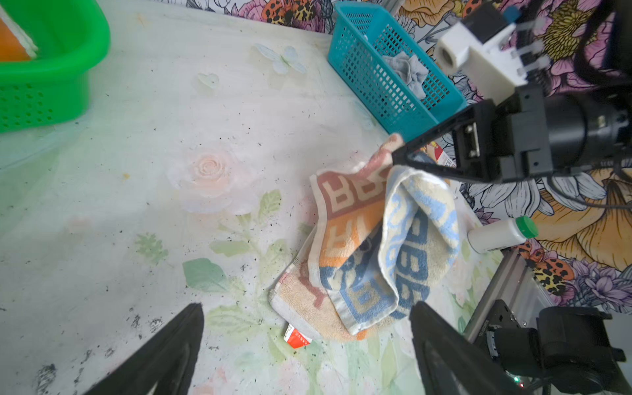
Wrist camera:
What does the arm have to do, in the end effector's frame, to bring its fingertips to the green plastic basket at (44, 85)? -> Left 0.222 meters, up 0.078 meters, forward 0.147 meters.
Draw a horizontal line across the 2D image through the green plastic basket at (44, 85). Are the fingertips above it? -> No.
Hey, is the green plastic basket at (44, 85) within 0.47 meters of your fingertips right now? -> Yes.
